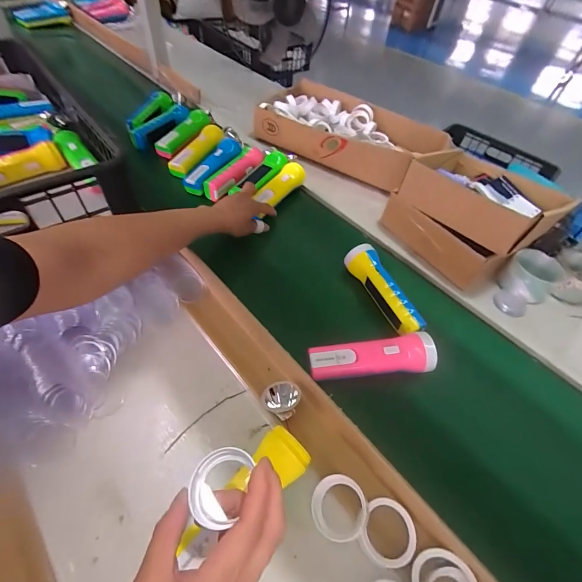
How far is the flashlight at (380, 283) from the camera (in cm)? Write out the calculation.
Endpoints: (354, 247), (413, 332)
True size ≈ 16.0 cm
Size in the image = √((413 - 354)² + (332 - 247)²) = 103 px
Focal length ≈ 320 px
Distance = focal length · true size / size in the image = 320 · 16.0 / 103 = 49.7 cm
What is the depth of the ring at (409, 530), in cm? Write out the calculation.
Endpoints: (387, 497), (387, 568)
True size ≈ 6.8 cm
Size in the image = 568 - 497 = 71 px
Distance = focal length · true size / size in the image = 320 · 6.8 / 71 = 30.6 cm
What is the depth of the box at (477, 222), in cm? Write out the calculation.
Endpoints: (413, 159), (525, 248)
True size ≈ 25.0 cm
Size in the image = √((525 - 413)² + (248 - 159)²) = 143 px
Distance = focal length · true size / size in the image = 320 · 25.0 / 143 = 55.9 cm
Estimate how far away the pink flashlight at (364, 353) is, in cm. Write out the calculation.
Endpoints: (309, 366), (436, 349)
True size ≈ 16.8 cm
Size in the image = √((436 - 309)² + (366 - 349)²) = 128 px
Distance = focal length · true size / size in the image = 320 · 16.8 / 128 = 42.0 cm
